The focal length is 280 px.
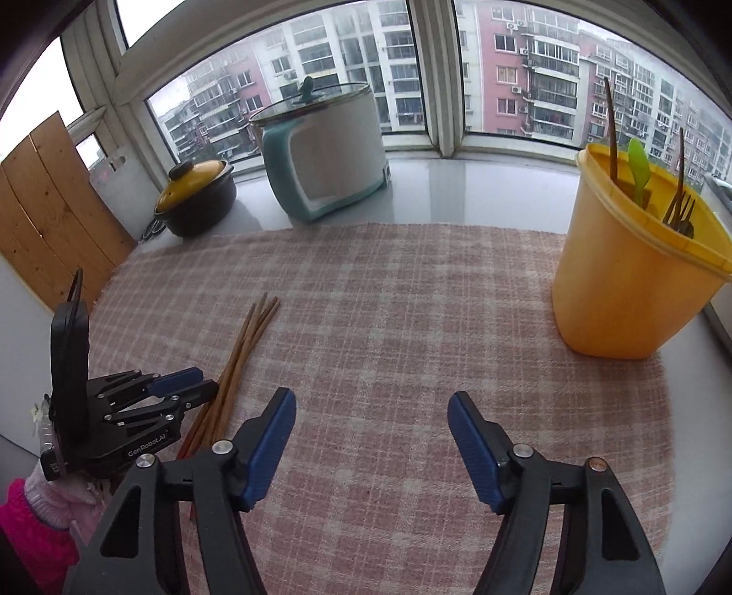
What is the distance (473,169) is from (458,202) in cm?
10.9

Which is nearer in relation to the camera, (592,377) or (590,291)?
(590,291)

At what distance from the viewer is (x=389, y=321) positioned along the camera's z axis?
9.53 inches

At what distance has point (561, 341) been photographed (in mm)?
198

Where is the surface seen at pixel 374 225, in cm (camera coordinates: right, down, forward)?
(0.7, -10.9, 31.8)

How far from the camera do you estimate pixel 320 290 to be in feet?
0.909

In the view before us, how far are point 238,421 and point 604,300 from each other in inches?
11.55

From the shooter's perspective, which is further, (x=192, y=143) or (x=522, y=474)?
(x=192, y=143)

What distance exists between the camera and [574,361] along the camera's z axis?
18.6cm

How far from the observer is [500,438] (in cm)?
7.8

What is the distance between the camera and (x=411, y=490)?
0.162 m

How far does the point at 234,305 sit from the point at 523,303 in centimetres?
29.5

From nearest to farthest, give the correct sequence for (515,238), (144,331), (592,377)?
(592,377) → (515,238) → (144,331)

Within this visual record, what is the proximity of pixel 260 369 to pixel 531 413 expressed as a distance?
22.7cm

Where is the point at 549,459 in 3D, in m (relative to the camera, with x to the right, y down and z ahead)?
(0.128, 0.100, 0.151)

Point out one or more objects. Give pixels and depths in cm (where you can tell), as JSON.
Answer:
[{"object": "yellow utensil holder", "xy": [627, 274]}, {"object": "chopsticks", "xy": [242, 353], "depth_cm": 24.9}, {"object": "wooden board", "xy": [51, 205]}]

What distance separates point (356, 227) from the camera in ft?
1.061

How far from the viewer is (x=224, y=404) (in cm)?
21.9
